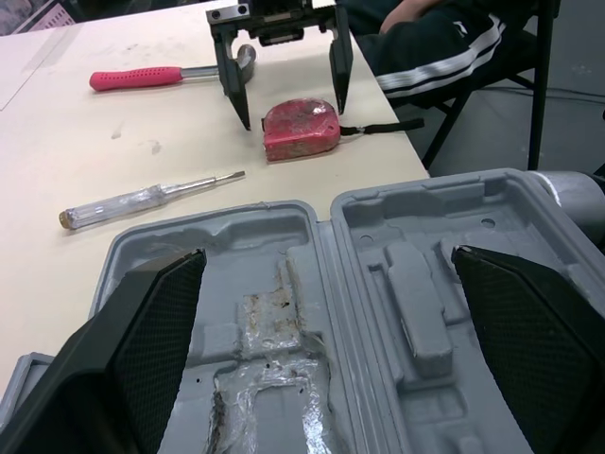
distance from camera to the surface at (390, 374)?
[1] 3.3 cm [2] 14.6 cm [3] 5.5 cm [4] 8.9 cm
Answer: 2
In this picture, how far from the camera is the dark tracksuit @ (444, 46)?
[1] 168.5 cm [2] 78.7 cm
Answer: 2
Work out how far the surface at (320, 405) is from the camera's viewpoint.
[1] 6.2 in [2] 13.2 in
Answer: 1
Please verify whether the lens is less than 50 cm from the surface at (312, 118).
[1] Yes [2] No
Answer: 1
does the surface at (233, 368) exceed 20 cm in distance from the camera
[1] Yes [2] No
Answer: 2
